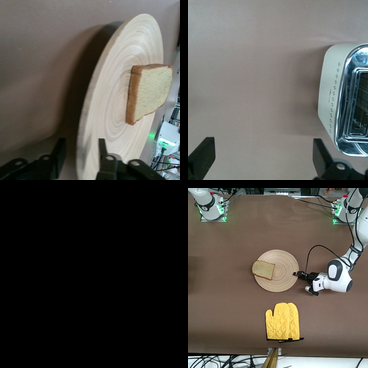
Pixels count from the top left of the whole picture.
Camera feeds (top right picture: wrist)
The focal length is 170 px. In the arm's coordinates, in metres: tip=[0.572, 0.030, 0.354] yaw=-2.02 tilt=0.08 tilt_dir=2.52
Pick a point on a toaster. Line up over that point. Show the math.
Toaster: pixel (331, 89)
Going straight down, the gripper lands at: (273, 78)
Offset right in the image: about 0.139 m
Offset up in the image: about -0.005 m
Image right, in the arm's axes = (cos(yaw), sin(yaw)) = (cos(-2.02), sin(-2.02)) = (-0.434, -0.901)
Image up, in the arm's axes = (-sin(yaw), cos(yaw)) = (0.901, -0.434)
Move = offset right * image right + offset up * image up = 0.139 * (-0.434, -0.901) + (-0.005) * (0.901, -0.434) = (-0.065, -0.123) m
New position = tip + move = (0.572, 0.030) + (-0.065, -0.123) = (0.507, -0.093) m
Distance to move = sqrt((-0.065)^2 + (-0.123)^2) = 0.139 m
Lined up to begin with (within 0.02 m)? 0.139 >= 0.02, so no
